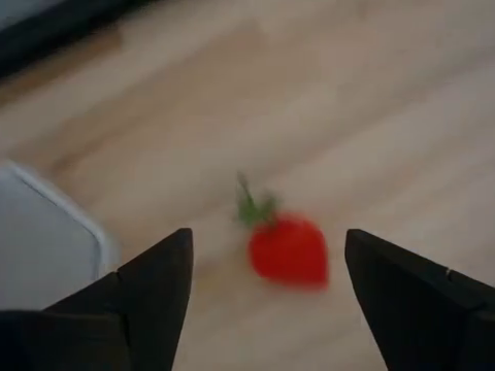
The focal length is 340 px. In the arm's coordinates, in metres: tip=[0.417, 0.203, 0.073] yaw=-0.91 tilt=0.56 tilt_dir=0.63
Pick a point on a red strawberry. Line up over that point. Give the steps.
Red strawberry: at (289, 250)
Going straight down, the gripper lands at: (259, 250)
Error right in the picture ≈ 0.014 m
Error up in the picture ≈ 0.000 m
Picture right, in the arm's axes = (cos(yaw), sin(yaw)) = (cos(-0.91), sin(-0.91)) = (0.614, -0.790)
Picture up, in the arm's axes = (-sin(yaw), cos(yaw)) = (0.790, 0.614)
Move = error right * picture right + error up * picture up = 0.014 * (0.614, -0.790) + 0.000 * (0.790, 0.614) = (0.009, -0.011) m
Goal = tip + move = (0.417, 0.203) + (0.009, -0.011) = (0.426, 0.192) m
Length of the move = sqrt(0.009^2 + (-0.011)^2) = 0.014 m
Lined up to begin with (within 0.02 m)? 0.014 < 0.02, so yes
